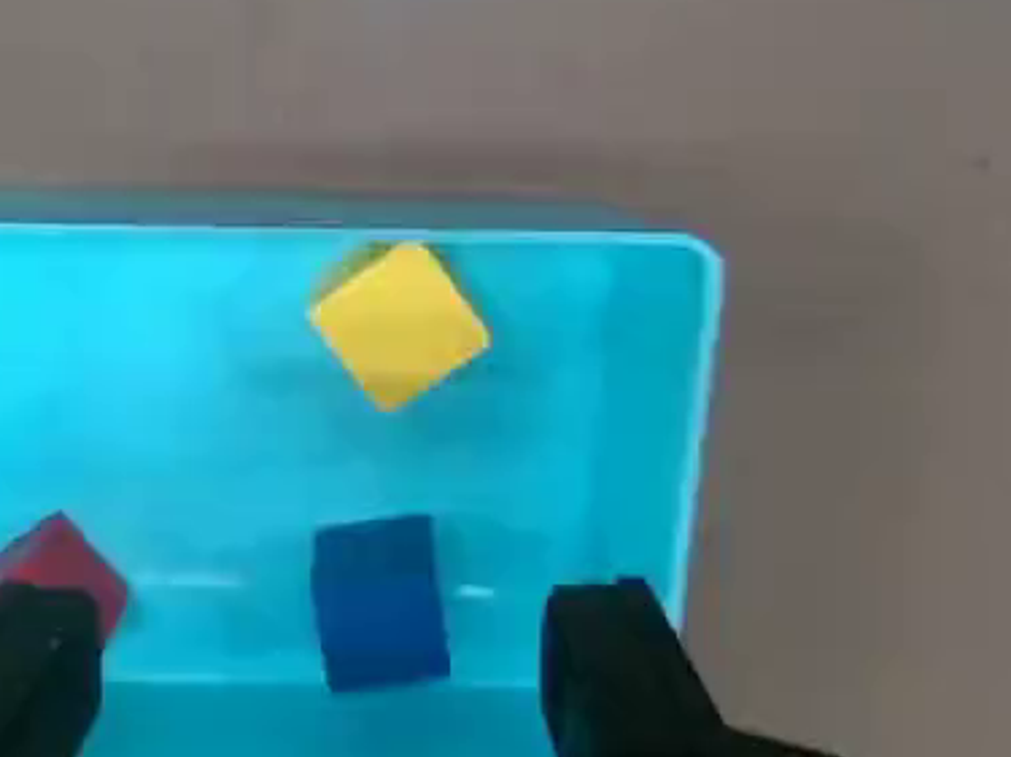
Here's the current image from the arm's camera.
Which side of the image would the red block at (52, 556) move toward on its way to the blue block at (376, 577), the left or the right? Right
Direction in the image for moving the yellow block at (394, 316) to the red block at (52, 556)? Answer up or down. Down
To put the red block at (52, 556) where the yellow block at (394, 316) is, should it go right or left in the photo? Right
